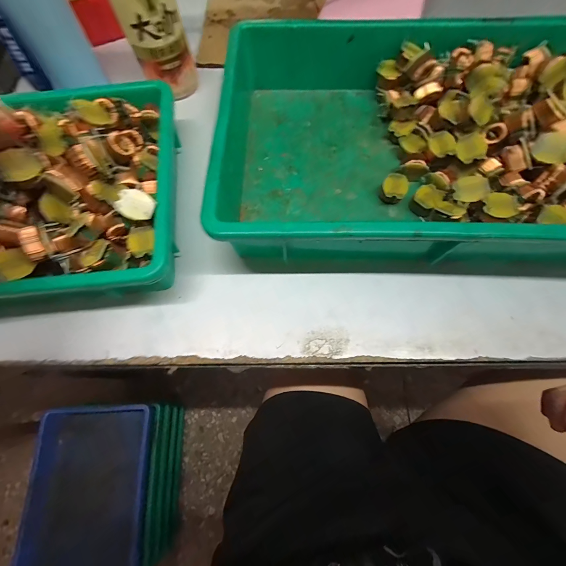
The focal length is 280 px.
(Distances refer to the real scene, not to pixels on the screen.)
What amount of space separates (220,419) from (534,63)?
1040 millimetres

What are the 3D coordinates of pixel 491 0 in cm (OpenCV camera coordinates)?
(48.2, -65.5, 64.8)

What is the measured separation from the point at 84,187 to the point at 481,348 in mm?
395

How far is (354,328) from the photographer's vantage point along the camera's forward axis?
27.6 centimetres

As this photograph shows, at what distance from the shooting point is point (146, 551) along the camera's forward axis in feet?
2.081

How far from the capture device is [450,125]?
0.299 meters

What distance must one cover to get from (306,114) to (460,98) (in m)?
0.178

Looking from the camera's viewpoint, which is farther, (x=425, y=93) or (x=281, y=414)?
(x=281, y=414)

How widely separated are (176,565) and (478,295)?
1.059m

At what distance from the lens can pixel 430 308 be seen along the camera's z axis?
0.927 feet

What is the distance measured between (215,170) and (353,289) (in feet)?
0.572

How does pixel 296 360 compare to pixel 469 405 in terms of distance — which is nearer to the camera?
pixel 296 360

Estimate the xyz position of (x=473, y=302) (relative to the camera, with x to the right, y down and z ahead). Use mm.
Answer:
(192, 20, 283)

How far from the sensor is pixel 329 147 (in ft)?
1.173

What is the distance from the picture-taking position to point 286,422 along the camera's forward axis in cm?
41.3

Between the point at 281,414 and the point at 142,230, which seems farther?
the point at 281,414

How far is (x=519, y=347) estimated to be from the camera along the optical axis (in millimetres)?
270

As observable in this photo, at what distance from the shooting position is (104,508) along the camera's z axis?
2.242 feet

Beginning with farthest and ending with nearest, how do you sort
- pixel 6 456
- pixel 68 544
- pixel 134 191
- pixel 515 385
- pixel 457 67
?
pixel 6 456, pixel 68 544, pixel 515 385, pixel 457 67, pixel 134 191

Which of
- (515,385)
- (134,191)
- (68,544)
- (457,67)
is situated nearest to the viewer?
(134,191)

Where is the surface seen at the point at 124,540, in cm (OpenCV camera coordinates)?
(-38.0, 61.9, 67.3)

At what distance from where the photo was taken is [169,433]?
78.6 centimetres

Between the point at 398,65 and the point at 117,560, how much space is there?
1.103m
